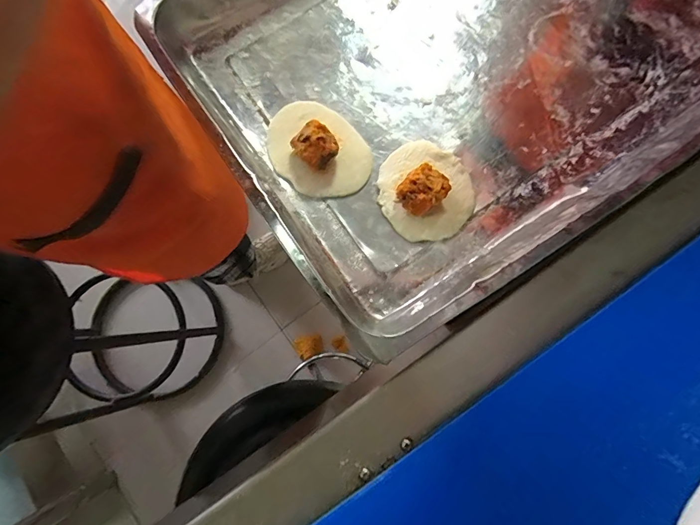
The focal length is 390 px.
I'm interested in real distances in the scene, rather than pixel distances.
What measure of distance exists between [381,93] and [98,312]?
1.01 metres

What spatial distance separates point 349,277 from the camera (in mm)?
354

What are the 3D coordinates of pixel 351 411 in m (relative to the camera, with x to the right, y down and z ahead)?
(0.002, 0.122, 0.321)

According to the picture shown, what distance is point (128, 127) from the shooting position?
0.37 m

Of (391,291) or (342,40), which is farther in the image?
(342,40)

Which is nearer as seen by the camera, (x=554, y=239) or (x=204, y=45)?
(x=554, y=239)

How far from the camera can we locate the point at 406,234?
1.182 feet

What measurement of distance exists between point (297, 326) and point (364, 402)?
775 millimetres

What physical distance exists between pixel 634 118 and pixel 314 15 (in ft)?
1.11

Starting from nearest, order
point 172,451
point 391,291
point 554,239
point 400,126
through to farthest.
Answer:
1. point 554,239
2. point 391,291
3. point 400,126
4. point 172,451

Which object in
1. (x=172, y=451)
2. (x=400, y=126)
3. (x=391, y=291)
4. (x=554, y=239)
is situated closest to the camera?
(x=554, y=239)

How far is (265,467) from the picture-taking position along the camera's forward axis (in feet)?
1.03

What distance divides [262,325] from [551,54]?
2.943 feet

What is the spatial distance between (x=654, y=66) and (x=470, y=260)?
0.902 ft

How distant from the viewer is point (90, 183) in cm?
35.0

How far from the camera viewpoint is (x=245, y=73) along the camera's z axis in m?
0.40

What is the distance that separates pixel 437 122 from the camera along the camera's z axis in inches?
15.38

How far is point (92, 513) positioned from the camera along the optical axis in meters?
1.01

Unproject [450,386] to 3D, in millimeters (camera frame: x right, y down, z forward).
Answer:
(82, 101, 320)

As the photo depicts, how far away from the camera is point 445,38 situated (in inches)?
16.05

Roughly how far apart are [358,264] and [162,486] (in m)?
1.02

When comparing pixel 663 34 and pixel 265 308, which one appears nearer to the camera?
pixel 663 34

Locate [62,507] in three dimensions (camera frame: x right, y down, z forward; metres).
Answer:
(-0.620, 0.528, 0.847)
